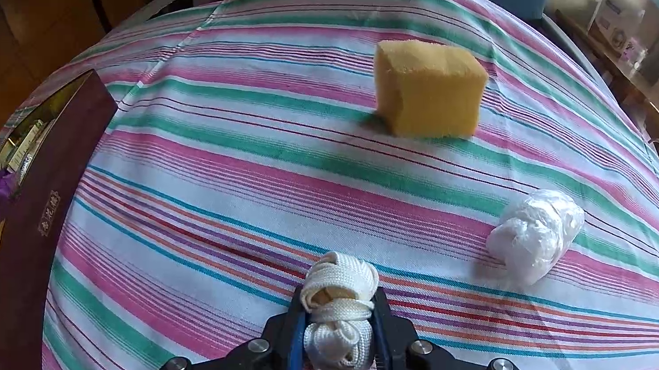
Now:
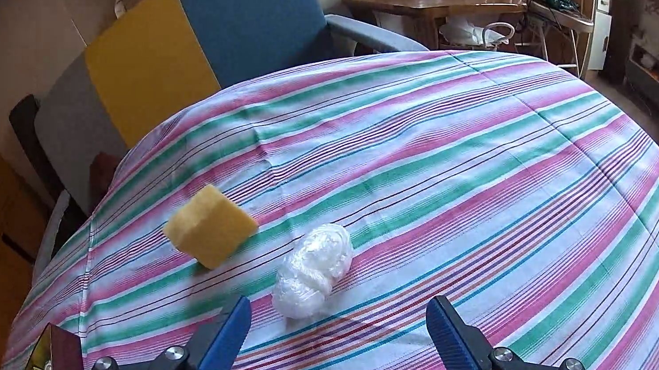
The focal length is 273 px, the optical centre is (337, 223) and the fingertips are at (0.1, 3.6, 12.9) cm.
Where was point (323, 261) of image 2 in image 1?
[568, 231]
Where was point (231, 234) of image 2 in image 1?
[458, 119]
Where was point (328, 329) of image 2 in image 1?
[513, 308]
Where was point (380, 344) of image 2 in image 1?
[544, 355]
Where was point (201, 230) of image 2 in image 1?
[443, 82]
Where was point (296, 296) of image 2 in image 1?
[544, 253]
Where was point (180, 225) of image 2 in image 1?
[421, 57]
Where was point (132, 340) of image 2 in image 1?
[201, 147]
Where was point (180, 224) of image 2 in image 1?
[421, 55]
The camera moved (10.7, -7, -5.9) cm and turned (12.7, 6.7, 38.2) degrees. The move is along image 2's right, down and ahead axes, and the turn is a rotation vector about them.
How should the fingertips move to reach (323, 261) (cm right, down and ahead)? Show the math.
In image 1: (568, 231)
Lens distortion: too large to triangulate
Depth by eye ~ 18.3 cm
Right of the camera = (x - centre x) * depth / focal length = (323 - 337) * 18.3 / 273 = -0.9 cm
Down from the camera = (y - centre y) * depth / focal length = (261 - 223) * 18.3 / 273 = 2.5 cm
From the fingertips = (right, down, depth) - fingertips = (-0.9, 2.5, 18.3) - (0.1, 3.6, 12.9) = (-1.0, -1.1, 5.4) cm
Between the fingers? no
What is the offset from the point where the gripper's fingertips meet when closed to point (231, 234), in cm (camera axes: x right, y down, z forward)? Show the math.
In image 1: (458, 119)
Lens distortion: significant, but it mostly cancels in the depth
Without the rotation = (458, 119) rotated by (-12.7, -6.7, -38.2) degrees = (355, 145)
Parallax in x = 355 - 231 = 124 px
Pixels from centre = 355 - 337 = 18 px
Depth = (focal length * move right - pixels from centre * move ahead) / parallax = (273 * 10.7 - 18 * (-5.9)) / 124 = (2921.1 - (-106.2)) / 124 = 3027.3 / 124 = 24.4 cm
Right of the camera ~ -10.1 cm
Down from the camera ~ 1.1 cm
From the fingertips = (right, down, depth) - fingertips = (-10.1, 1.1, 24.4) - (0.1, 3.6, 12.9) = (-10.2, -2.5, 11.5) cm
Between the fingers? no
